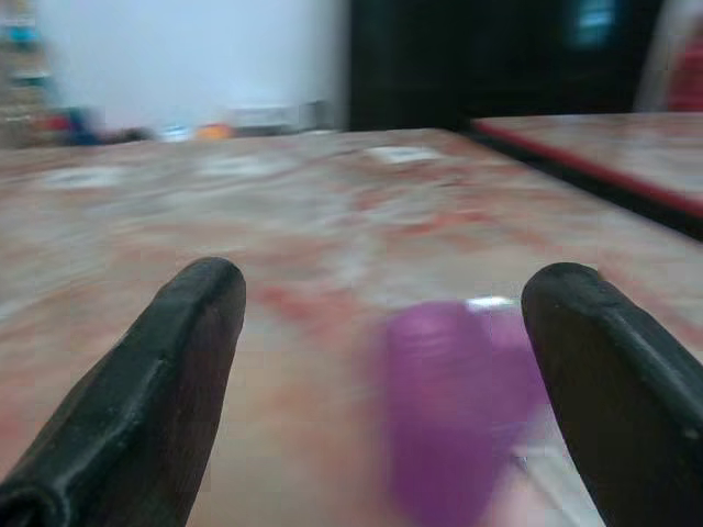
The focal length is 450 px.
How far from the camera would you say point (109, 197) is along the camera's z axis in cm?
56.8

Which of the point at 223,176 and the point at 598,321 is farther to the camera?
the point at 223,176

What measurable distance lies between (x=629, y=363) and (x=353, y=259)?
35.4 cm

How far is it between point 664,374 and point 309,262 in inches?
14.10

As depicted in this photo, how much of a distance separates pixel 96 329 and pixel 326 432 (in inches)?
7.58

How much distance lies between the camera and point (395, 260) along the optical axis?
0.415 meters

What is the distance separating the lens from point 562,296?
86 mm

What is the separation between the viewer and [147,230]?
476 millimetres

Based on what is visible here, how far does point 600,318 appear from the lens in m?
0.073

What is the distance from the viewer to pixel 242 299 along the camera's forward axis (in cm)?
10.2

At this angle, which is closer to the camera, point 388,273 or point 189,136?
point 388,273

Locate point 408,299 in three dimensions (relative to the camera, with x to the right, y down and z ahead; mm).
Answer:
(46, 31, 357)

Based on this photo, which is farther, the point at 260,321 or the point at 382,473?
the point at 260,321

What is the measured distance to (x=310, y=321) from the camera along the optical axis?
1.080ft

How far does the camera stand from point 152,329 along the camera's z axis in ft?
0.228

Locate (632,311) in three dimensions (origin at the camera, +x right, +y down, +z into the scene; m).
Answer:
(0.047, 0.009, 0.073)

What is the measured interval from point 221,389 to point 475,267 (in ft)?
1.139
